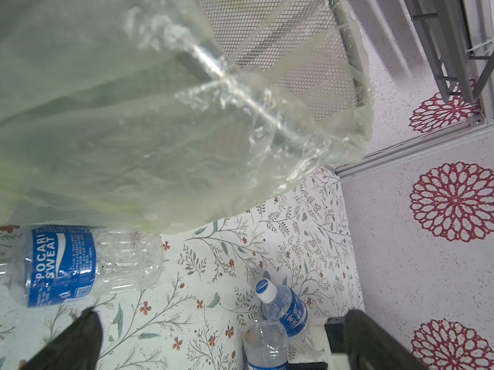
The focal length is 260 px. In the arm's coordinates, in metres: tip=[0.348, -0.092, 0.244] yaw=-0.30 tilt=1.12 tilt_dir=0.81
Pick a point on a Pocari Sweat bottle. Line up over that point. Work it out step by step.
Pocari Sweat bottle: at (264, 338)
Going straight down, the gripper lands at: (65, 318)
Gap right in the image: about 0.248 m
Gap up in the image: about -0.025 m
Image right, in the arm's axes = (cos(yaw), sin(yaw)) = (cos(-0.30), sin(-0.30)) = (0.955, -0.296)
Image up, in the arm's axes = (-sin(yaw), cos(yaw)) = (0.296, 0.955)
Move = gap right * image right + gap up * image up = 0.248 * (0.955, -0.296) + (-0.025) * (0.296, 0.955) = (0.229, -0.097) m
New position = tip + move = (0.348, -0.092) + (0.229, -0.097) = (0.577, -0.189) m
Distance to move = sqrt(0.229^2 + (-0.097)^2) = 0.249 m
Lined up before the move (within 0.02 m)? 0.249 >= 0.02, so no
